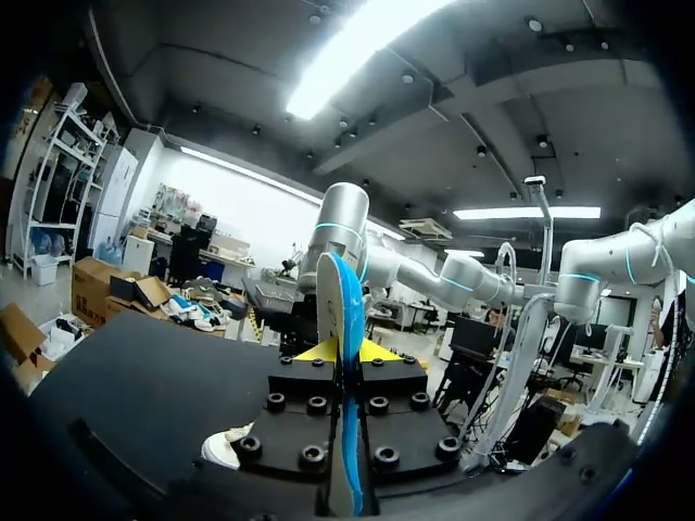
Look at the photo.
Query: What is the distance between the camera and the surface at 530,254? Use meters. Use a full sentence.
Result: The estimated depth of the surface at 530,254 from the camera is 4.34m.
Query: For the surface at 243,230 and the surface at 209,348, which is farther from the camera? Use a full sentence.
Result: Comparing the surface at 243,230 with the surface at 209,348, the object at greater depth is the surface at 243,230.
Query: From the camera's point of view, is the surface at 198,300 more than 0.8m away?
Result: Yes.
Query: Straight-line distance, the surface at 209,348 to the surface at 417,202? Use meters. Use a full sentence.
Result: The surface at 209,348 and the surface at 417,202 sit about 5.64m from each other.
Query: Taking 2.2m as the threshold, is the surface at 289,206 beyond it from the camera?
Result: Yes.
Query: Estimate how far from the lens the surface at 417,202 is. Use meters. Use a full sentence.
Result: The distance between the lens and the surface at 417,202 is 5.52m.
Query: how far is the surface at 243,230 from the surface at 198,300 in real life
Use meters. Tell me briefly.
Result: The surface at 198,300 and the surface at 243,230 are 3.48m apart.
